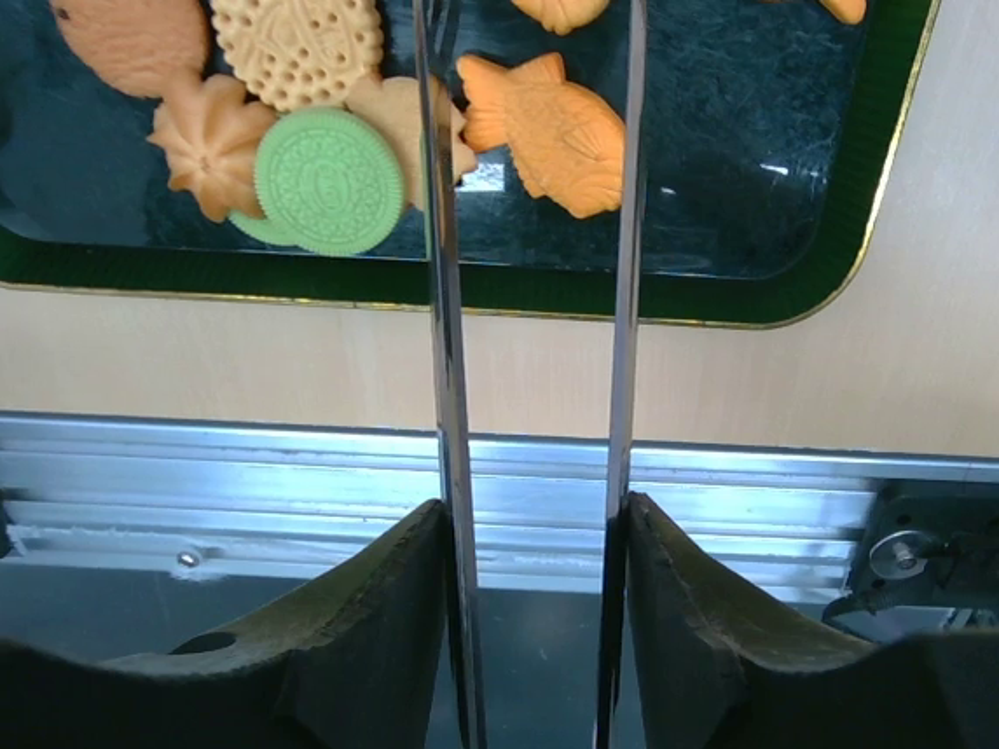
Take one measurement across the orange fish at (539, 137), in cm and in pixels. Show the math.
Real size ≈ 4.7 cm
Edges: (469, 142), (624, 132)
Size in pixels = √((624 − 469)² + (142 − 132)²) = 155 px
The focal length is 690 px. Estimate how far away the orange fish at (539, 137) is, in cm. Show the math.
Depth = focal length × real size ÷ size in pixels = 690 × 4.7 ÷ 155 = 20.9 cm
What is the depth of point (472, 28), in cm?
20.0
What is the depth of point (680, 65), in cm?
20.4
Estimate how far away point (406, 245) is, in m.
0.236
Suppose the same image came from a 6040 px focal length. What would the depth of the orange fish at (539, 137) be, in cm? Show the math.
Depth = focal length × real size ÷ size in pixels = 6040 × 4.7 ÷ 155 = 183.1 cm
